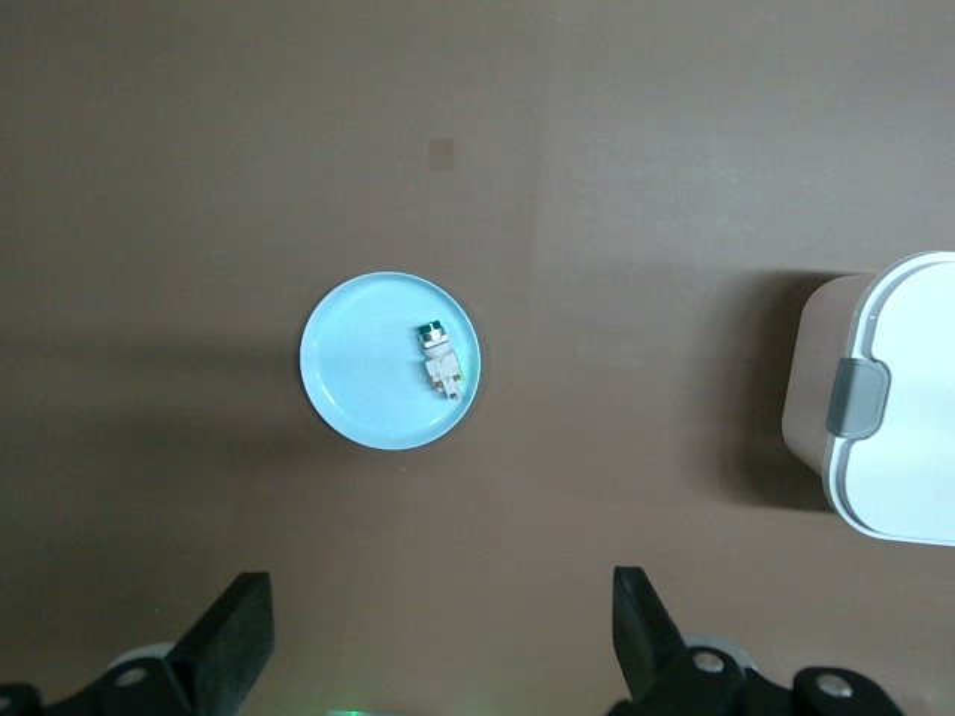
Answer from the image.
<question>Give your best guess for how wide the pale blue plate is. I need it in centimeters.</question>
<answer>18.4</answer>
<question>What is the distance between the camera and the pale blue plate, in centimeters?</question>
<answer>60.5</answer>
